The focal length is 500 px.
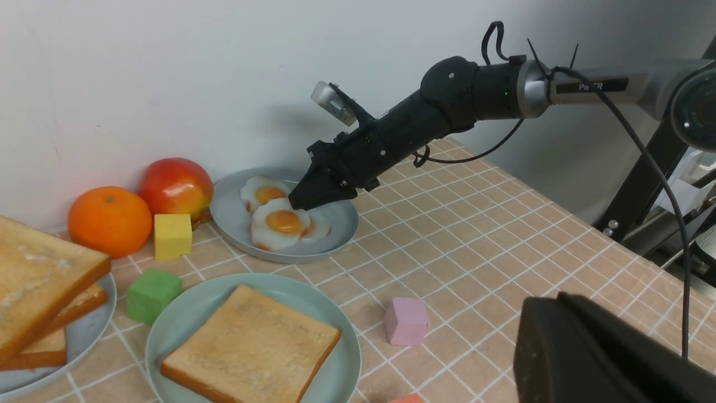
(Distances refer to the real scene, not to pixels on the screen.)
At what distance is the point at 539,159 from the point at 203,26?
40.30 inches

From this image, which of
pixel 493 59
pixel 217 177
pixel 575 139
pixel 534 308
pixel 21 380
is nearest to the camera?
pixel 534 308

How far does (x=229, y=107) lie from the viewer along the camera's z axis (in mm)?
596

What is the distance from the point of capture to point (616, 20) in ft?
3.84

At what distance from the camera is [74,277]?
41.9cm

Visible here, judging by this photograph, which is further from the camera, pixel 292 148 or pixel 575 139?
pixel 575 139

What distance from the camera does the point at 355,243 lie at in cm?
63.8

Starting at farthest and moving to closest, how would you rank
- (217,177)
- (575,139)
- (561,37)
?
(575,139) > (561,37) > (217,177)

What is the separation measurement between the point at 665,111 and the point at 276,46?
40.7 centimetres

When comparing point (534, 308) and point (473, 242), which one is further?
point (473, 242)

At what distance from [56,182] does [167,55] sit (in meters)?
0.17

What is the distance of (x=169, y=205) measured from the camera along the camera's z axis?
53.7 cm

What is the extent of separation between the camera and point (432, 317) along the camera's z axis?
0.56 metres

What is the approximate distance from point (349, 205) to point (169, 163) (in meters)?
0.23

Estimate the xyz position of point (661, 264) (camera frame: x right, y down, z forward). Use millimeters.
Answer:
(563, 106, 951)

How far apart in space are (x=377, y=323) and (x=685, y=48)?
1.62m

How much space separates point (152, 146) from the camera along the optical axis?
559 mm

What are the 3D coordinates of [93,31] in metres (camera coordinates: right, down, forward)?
(-0.239, -0.158, 0.454)

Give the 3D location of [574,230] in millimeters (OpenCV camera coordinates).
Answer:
(335, 36, 794)

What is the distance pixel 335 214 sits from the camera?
65.6cm

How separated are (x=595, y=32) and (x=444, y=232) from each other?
73.1cm

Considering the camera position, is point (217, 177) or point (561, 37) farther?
point (561, 37)

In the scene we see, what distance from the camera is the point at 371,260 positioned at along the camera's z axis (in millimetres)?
616
